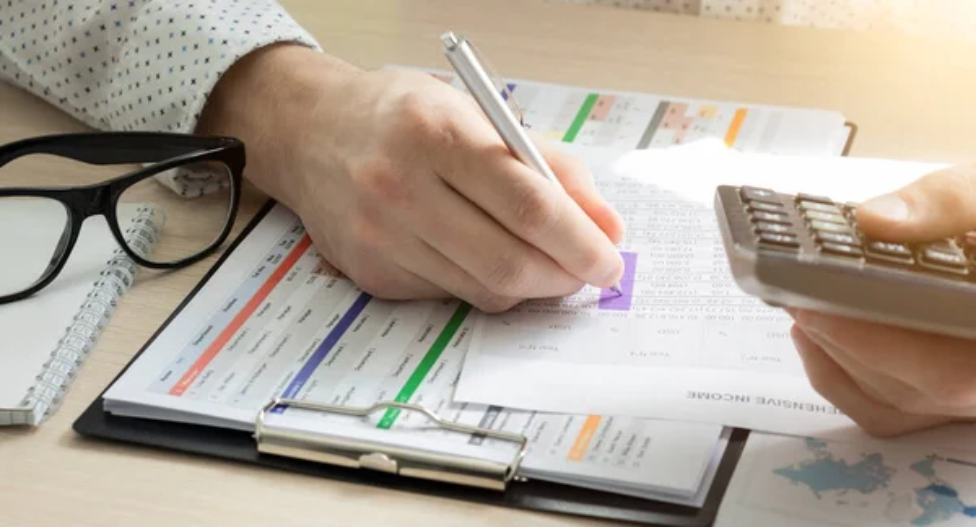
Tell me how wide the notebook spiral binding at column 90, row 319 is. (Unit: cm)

1.1 centimetres

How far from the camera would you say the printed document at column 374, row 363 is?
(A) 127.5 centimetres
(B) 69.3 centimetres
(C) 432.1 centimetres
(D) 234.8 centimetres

(B)

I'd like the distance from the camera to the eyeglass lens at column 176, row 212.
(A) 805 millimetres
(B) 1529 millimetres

(A)

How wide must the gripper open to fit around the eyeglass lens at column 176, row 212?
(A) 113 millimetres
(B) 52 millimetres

(B)

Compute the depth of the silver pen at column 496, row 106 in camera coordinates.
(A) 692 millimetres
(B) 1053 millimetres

(A)

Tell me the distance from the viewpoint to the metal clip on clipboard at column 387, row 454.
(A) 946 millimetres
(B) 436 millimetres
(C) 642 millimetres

(C)

